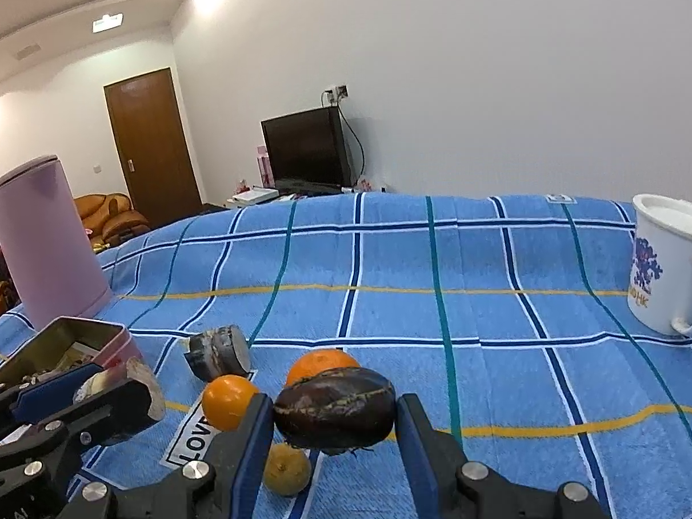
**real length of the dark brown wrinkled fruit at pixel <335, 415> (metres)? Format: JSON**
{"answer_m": 0.040}

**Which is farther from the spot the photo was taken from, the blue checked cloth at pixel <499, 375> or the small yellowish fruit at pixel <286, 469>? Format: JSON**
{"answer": "blue checked cloth"}

